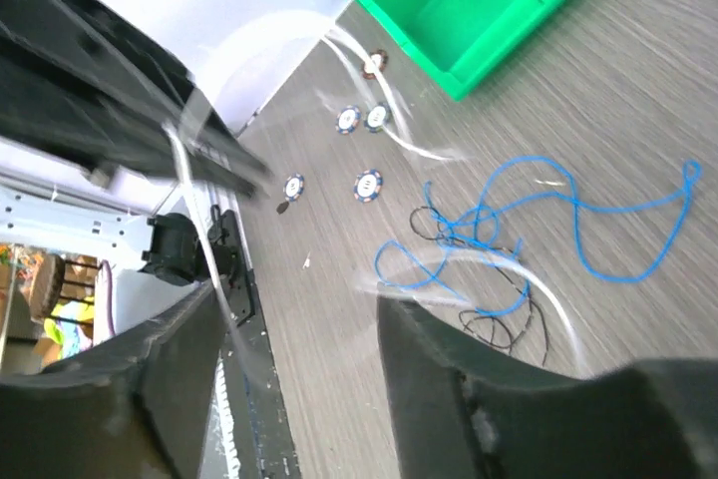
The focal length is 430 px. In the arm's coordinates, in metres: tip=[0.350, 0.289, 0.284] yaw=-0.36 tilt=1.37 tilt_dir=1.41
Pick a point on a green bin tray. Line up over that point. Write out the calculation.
Green bin tray: pixel (458, 35)
Going straight down, the gripper lands at: (550, 363)
Gap right in the picture ≈ -0.022 m
Gap up in the picture ≈ 0.350 m
Picture right, in the arm's axes = (cos(yaw), sin(yaw)) = (cos(-0.36), sin(-0.36)) = (0.936, -0.352)
Picture up, in the arm's axes = (-sin(yaw), cos(yaw)) = (0.352, 0.936)
Move = gap right * picture right + gap up * picture up = -0.022 * (0.936, -0.352) + 0.350 * (0.352, 0.936) = (0.103, 0.335) m
Target = tip + move = (0.350, 0.289) + (0.103, 0.335) = (0.453, 0.624) m
Length of the move = sqrt(0.103^2 + 0.335^2) = 0.350 m
Already lined up (within 0.02 m)? 0.350 >= 0.02, so no
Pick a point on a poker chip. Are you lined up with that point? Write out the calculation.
Poker chip: pixel (370, 180)
Going straight down, the gripper lands at: (550, 363)
Gap right in the picture ≈ -0.154 m
Gap up in the picture ≈ 0.223 m
Picture right, in the arm's axes = (cos(yaw), sin(yaw)) = (cos(-0.36), sin(-0.36)) = (0.936, -0.352)
Picture up, in the arm's axes = (-sin(yaw), cos(yaw)) = (0.352, 0.936)
Move = gap right * picture right + gap up * picture up = -0.154 * (0.936, -0.352) + 0.223 * (0.352, 0.936) = (-0.066, 0.263) m
Target = tip + move = (0.350, 0.289) + (-0.066, 0.263) = (0.284, 0.552) m
Length of the move = sqrt((-0.066)^2 + 0.263^2) = 0.271 m
Lined up (within 0.02 m)? 0.271 >= 0.02, so no
